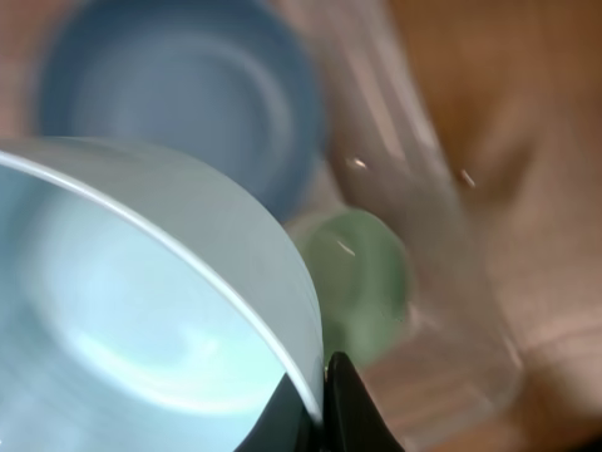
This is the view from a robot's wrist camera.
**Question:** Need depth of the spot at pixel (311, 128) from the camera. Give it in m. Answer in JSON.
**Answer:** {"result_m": 0.330}

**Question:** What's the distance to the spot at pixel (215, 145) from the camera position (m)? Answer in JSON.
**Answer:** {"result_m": 0.349}

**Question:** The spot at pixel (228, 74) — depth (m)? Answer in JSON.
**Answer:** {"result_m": 0.342}

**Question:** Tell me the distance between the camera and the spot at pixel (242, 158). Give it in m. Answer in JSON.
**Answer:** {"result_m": 0.353}

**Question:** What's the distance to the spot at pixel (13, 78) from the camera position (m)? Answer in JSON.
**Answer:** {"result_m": 0.358}

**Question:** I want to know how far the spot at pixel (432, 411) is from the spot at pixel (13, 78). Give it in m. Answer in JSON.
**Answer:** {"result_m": 0.478}

